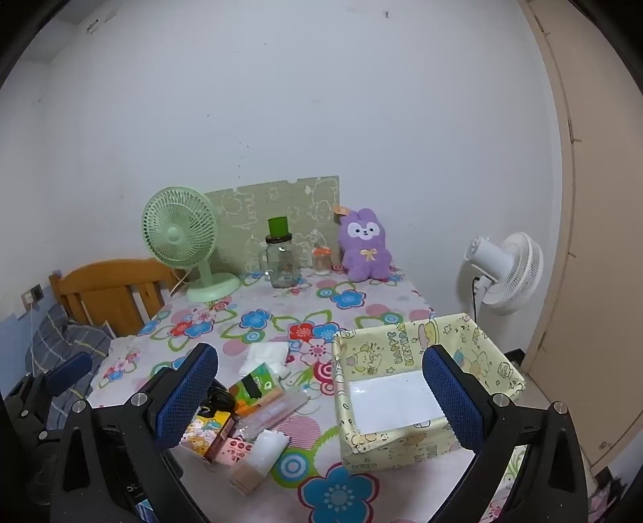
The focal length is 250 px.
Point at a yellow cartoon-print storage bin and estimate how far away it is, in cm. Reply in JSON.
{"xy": [389, 349], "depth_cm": 31.1}
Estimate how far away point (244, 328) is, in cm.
50.4
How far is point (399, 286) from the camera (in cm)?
61.8
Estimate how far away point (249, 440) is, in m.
0.256
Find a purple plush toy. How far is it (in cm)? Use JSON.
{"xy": [362, 237], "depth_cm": 66.4}
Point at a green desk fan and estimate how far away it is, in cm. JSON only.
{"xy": [179, 217], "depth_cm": 50.5}
